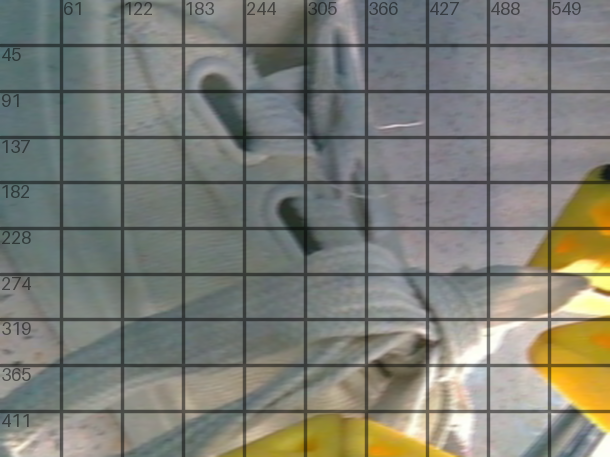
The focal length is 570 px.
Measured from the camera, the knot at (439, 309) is 112 mm away.
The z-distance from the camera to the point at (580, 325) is 127 mm.
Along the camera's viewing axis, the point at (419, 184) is 275 mm out.
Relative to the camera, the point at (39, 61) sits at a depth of 108 mm.
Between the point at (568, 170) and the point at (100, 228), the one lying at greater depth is the point at (568, 170).
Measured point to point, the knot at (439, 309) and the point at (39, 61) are 90 mm apart.
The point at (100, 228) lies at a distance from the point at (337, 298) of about 51 mm.
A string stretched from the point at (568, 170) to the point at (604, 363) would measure 360 mm.
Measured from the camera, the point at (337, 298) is 103 mm away.
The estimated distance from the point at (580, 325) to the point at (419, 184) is 155 mm.
